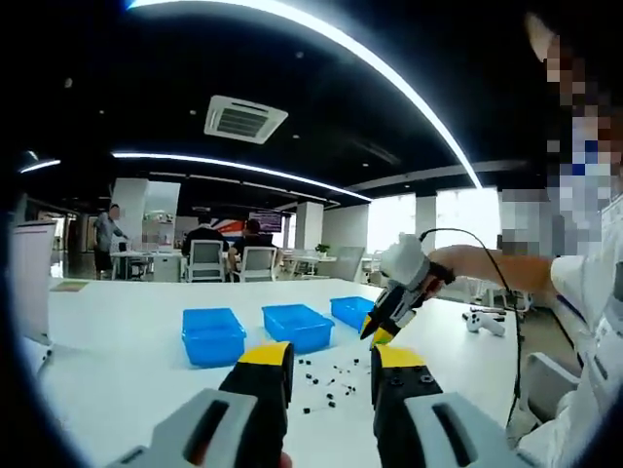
Tell me the distance from the camera to the spot at pixel <305, 226>.
1) 879 centimetres 2) 503 centimetres
2) 503 centimetres

Find the depth of the spot at pixel <426, 155>.
1) 3151 centimetres 2) 309 centimetres 3) 670 centimetres 4) 1453 centimetres
2) 309 centimetres

I need to know which of the spot at pixel <345, 83> and the spot at pixel <357, 328> is farther from the camera.
1) the spot at pixel <357, 328> 2) the spot at pixel <345, 83>
2) the spot at pixel <345, 83>

Could you work out the distance between the spot at pixel <357, 328> and the spot at pixel <345, 83>?
1) 113 centimetres 2) 229 centimetres 3) 56 centimetres 4) 28 centimetres
2) 229 centimetres

closest to cam between the spot at pixel <240, 342> and the spot at pixel <307, 230>?
1) the spot at pixel <240, 342> 2) the spot at pixel <307, 230>
1) the spot at pixel <240, 342>

